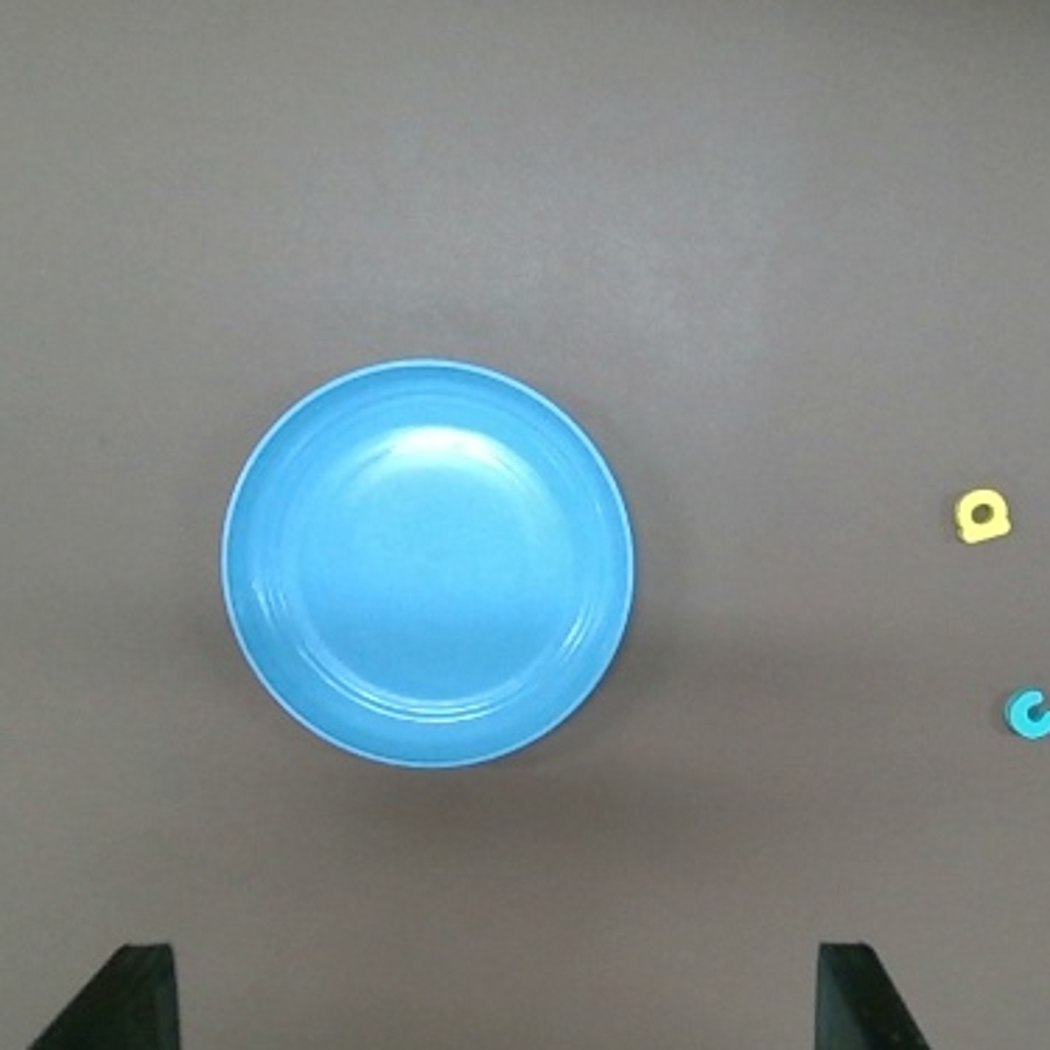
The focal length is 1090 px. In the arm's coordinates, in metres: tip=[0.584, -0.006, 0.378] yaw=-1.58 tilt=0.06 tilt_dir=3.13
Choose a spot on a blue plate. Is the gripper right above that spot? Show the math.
Blue plate: pixel (427, 530)
Spot straight below the gripper: (548, 571)
Error right in the picture: about -0.060 m
Error up in the picture: about 0.020 m
Picture right, in the arm's axes = (cos(yaw), sin(yaw)) = (cos(-1.58), sin(-1.58)) = (-0.009, -1.000)
Picture up, in the arm's axes = (-sin(yaw), cos(yaw)) = (1.000, -0.009)
Move = error right * picture right + error up * picture up = -0.060 * (-0.009, -1.000) + 0.020 * (1.000, -0.009) = (0.021, 0.060) m
Goal = tip + move = (0.584, -0.006) + (0.021, 0.060) = (0.605, 0.054) m
Length of the move = sqrt(0.021^2 + 0.060^2) = 0.064 m
Lined up (within 0.02 m)? 0.064 >= 0.02, so no
